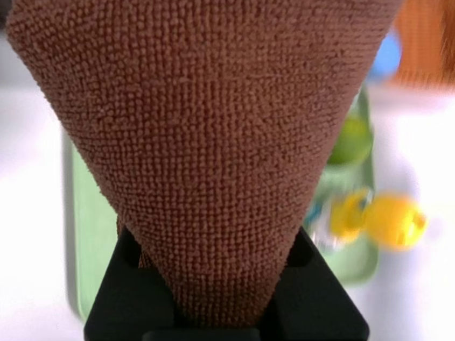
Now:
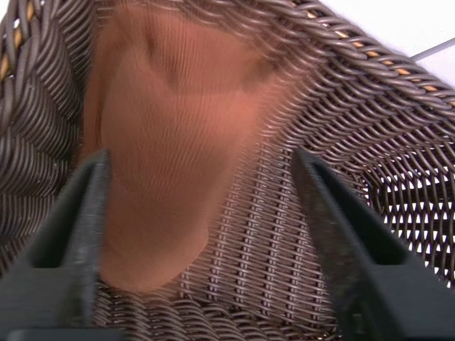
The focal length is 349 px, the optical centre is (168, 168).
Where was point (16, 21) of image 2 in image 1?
out of view
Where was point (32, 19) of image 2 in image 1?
out of view
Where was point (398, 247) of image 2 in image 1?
on the gripper
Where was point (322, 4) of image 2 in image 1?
out of view
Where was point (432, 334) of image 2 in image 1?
on the gripper
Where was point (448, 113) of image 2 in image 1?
out of view
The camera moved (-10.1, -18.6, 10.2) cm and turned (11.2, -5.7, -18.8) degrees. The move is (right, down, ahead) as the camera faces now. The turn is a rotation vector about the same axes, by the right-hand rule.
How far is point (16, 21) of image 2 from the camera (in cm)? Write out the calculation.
In image 1: out of view, so can't triangulate
Estimated depth ~ 12.6 cm
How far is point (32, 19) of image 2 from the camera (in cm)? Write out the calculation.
In image 1: out of view, so can't triangulate
Estimated depth ~ 12.9 cm
